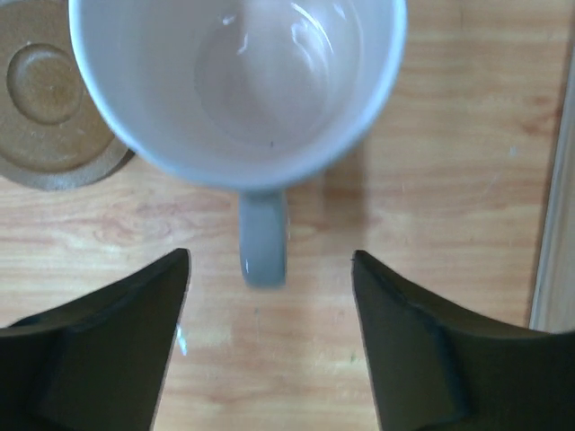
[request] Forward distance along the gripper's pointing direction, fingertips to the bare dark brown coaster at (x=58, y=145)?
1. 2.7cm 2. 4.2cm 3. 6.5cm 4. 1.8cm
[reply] 3
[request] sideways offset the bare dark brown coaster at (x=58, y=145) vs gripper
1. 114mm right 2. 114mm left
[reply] 2
